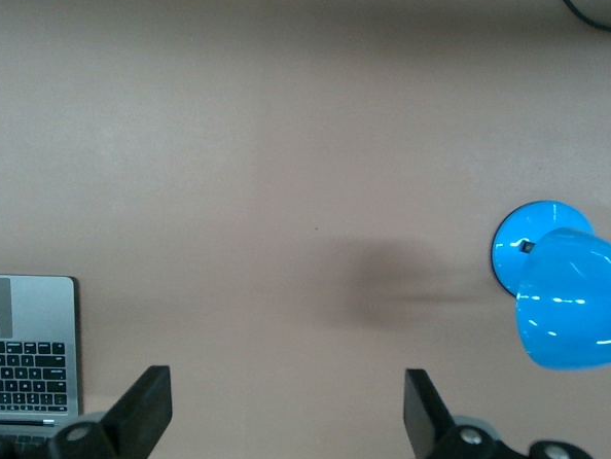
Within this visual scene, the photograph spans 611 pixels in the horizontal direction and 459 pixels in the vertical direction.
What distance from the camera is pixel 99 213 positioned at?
0.54 metres

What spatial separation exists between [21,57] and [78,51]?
7.5cm

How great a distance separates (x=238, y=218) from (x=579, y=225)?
0.47 m

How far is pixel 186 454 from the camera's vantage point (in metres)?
0.57

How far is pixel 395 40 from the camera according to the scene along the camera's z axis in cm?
51.8

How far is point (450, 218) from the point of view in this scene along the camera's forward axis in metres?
0.54

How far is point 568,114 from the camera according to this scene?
1.714ft

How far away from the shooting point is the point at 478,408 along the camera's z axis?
22.02 inches

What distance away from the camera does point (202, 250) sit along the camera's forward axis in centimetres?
54.6

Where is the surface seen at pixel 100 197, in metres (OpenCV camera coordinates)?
(-0.276, -0.044, 0.542)

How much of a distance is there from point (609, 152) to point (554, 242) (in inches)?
12.51

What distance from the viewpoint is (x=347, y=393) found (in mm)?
560

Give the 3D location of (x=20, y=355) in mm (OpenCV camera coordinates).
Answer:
(-393, 174, 554)

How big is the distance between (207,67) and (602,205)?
1.861 feet

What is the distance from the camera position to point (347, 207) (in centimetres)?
53.8

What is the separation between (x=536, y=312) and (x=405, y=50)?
37.2cm

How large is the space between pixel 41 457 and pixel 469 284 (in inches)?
20.97

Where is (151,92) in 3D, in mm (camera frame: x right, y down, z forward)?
(-202, -181, 529)
